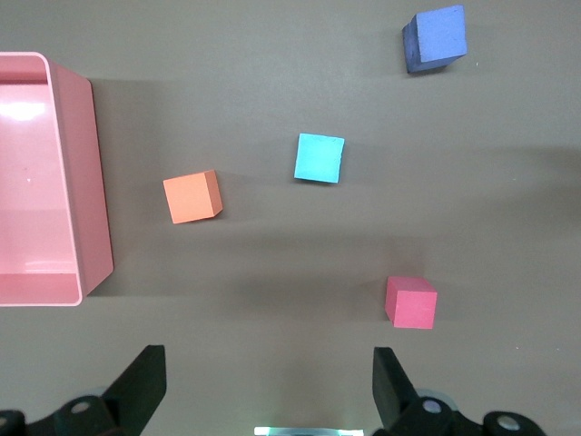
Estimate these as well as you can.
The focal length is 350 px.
Q: Depth estimate for the surface at x=315, y=161, please. Report lengths in inches. Just the number.
A: 18.7
Q: How far away from the viewer does the surface at x=360, y=174 sit in inches? Just the number.
A: 21.0
Q: Depth reading at the surface at x=406, y=58 in inches? Just the number.
A: 19.5
Q: Please report how much more distance separates the camera from the surface at x=469, y=318 than from the surface at x=227, y=64. Report lengths in inches. Just the number.
A: 3.1
Q: I'd like the distance from the camera to the surface at x=438, y=179. Report lengths in inches. Just the number.
A: 21.0
